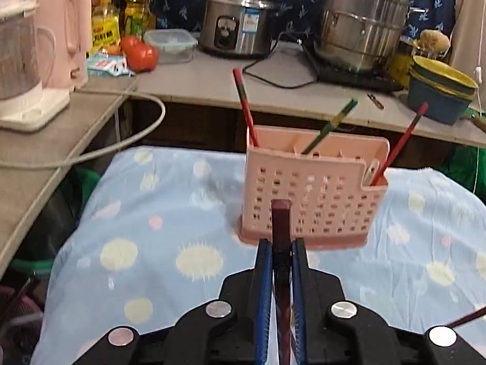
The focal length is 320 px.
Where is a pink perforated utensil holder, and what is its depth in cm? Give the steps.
Location: (333, 210)
Edge pixels: (244, 183), (383, 195)
Size in pixels = √((383 - 244)² + (195 - 183)²) = 140 px
Real size ≈ 17.9 cm
Distance from the camera = focal length × real size / size in pixels = 320 × 17.9 / 140 = 40.9 cm
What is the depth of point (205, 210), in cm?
45.7
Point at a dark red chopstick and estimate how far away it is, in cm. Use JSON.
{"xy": [403, 139], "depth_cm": 41.0}
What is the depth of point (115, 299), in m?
0.304
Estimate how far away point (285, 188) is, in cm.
37.4
